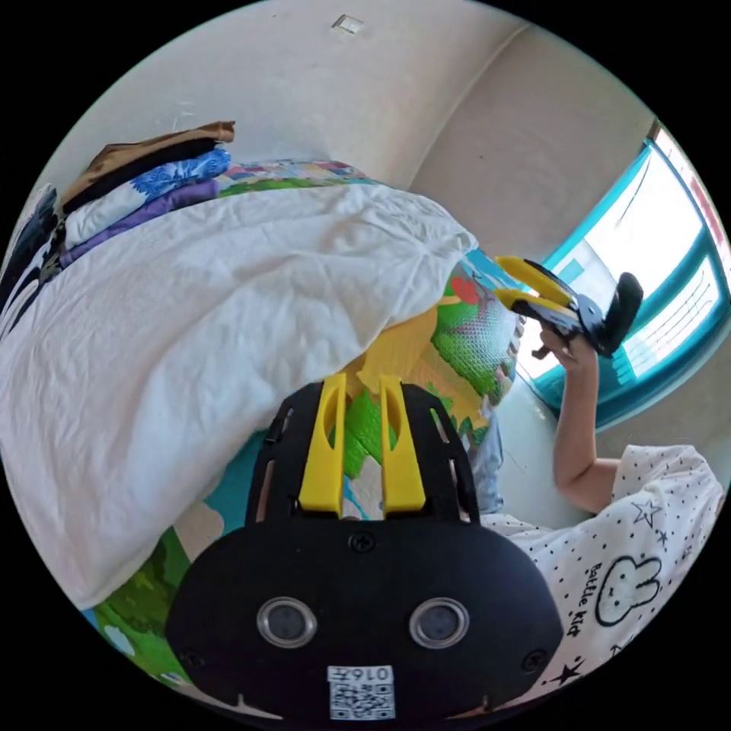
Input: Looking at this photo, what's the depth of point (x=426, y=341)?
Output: About 1.3 feet
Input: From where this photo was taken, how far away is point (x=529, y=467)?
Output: About 5.3 feet
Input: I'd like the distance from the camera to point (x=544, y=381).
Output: About 7.2 feet
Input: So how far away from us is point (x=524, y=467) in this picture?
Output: About 5.2 feet
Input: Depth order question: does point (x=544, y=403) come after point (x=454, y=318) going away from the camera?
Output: Yep
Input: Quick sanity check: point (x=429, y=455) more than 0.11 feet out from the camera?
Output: Yep
